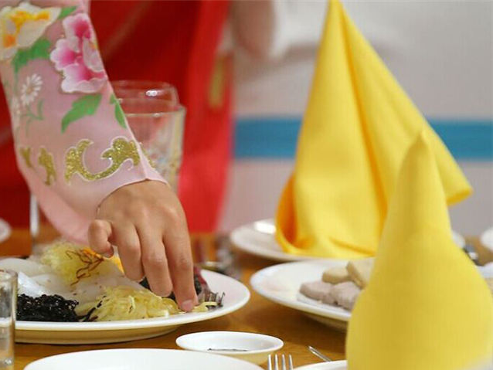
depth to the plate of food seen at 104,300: 65.7 in
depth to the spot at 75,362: 57.9 in
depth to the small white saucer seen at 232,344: 63.0 in
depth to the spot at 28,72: 76.4 in
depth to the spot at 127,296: 65.8 in
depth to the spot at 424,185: 54.0 in
